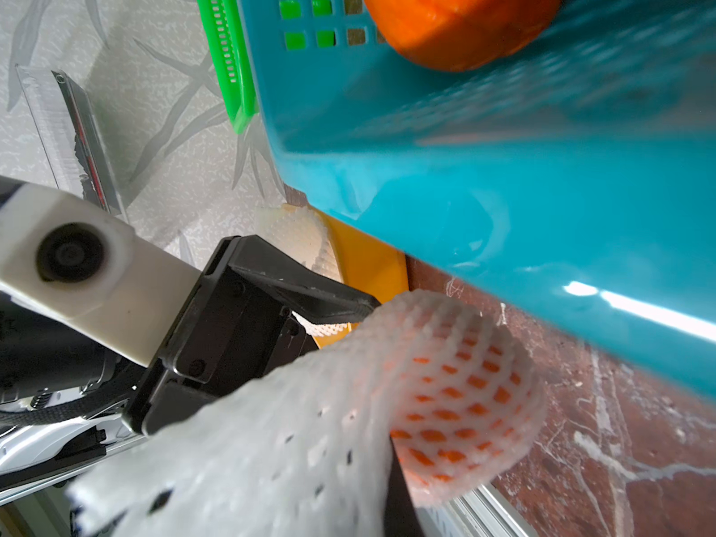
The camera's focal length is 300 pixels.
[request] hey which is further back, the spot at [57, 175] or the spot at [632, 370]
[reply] The spot at [57, 175].
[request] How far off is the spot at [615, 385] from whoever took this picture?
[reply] 12.4 cm.
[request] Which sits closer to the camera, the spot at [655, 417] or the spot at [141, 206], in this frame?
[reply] The spot at [655, 417].
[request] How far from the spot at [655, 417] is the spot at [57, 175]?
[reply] 75.5 cm.
